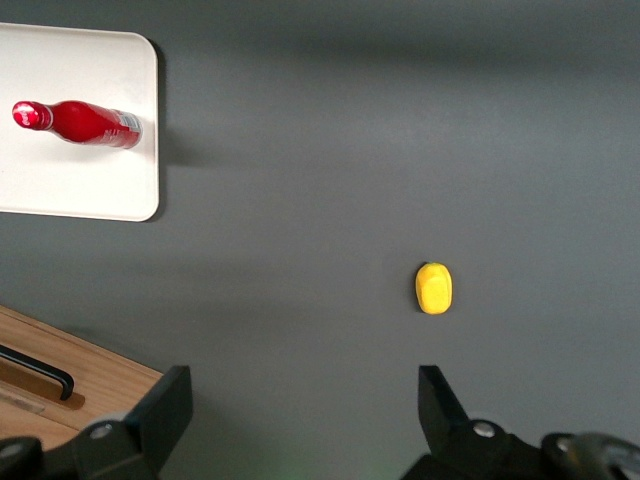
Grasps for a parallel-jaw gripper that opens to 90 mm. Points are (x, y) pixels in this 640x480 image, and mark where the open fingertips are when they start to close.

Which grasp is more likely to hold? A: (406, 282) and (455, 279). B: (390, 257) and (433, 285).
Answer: A

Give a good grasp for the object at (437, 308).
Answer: [[408, 287], [453, 284]]

